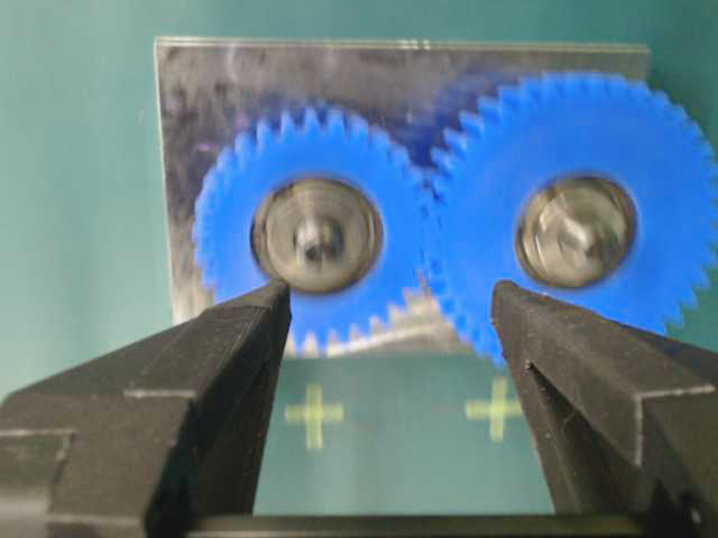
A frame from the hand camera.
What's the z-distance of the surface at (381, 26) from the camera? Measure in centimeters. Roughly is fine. 23 centimeters.
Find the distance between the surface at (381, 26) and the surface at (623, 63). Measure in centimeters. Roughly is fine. 8 centimeters.
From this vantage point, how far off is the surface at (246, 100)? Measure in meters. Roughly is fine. 0.21 meters.
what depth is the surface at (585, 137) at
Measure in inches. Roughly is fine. 7 inches.
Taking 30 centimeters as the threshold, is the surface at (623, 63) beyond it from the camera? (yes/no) No.
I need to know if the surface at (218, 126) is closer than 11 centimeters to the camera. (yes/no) No.
